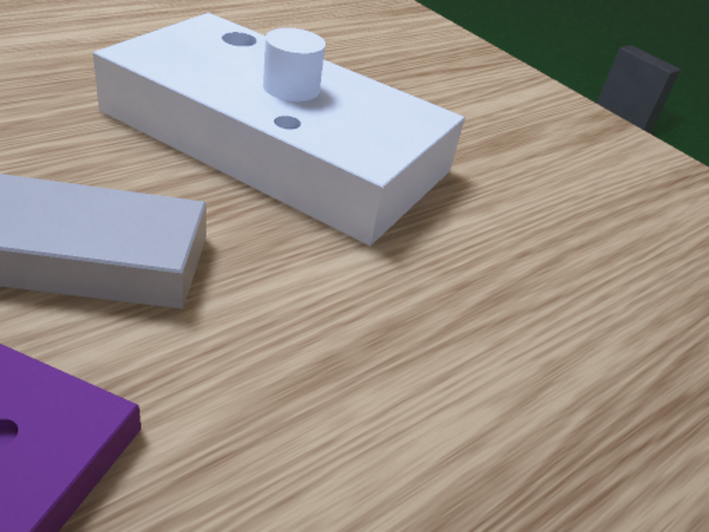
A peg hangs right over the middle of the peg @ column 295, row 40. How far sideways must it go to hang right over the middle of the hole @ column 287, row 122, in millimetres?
31
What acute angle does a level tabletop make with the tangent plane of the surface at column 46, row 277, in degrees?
90
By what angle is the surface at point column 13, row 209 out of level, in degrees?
0
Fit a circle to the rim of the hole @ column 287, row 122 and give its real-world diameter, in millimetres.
11
